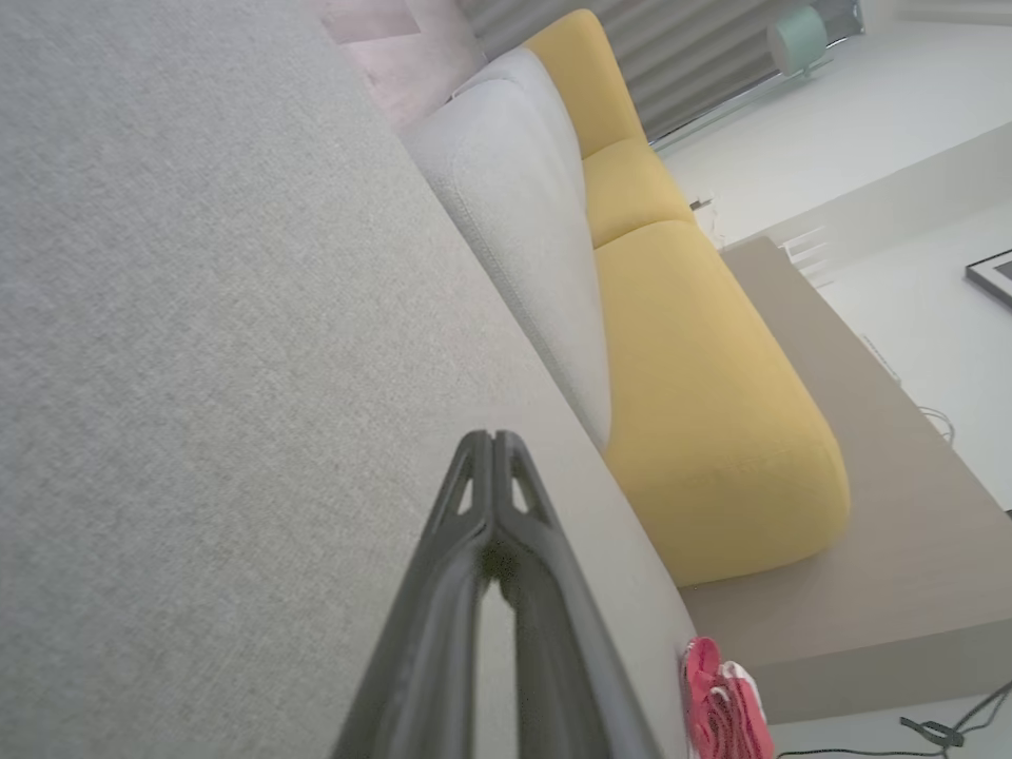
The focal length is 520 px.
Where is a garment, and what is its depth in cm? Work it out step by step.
Location: (725, 700)
Edges: (684, 711), (757, 691)
Size in pixels = sqrt((757 - 684)^2 + (711 - 691)^2) = 76 px
True size: about 7.9 cm
Distance from the camera = focal length * true size / size in pixels = 520 * 7.9 / 76 = 54.1 cm
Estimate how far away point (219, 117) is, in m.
0.243
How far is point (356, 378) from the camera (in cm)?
25.4
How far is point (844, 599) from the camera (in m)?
0.843
